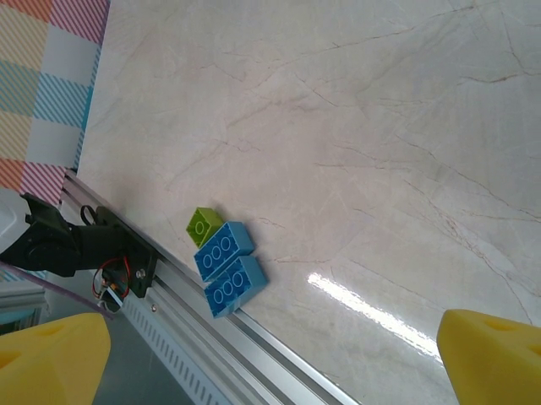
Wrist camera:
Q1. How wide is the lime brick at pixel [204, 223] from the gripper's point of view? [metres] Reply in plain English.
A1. The real-world width of the lime brick at pixel [204, 223] is close to 0.038 m.

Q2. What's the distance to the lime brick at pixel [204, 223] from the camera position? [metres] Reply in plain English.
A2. Relative to the camera, the lime brick at pixel [204, 223] sits at a depth of 0.342 m.

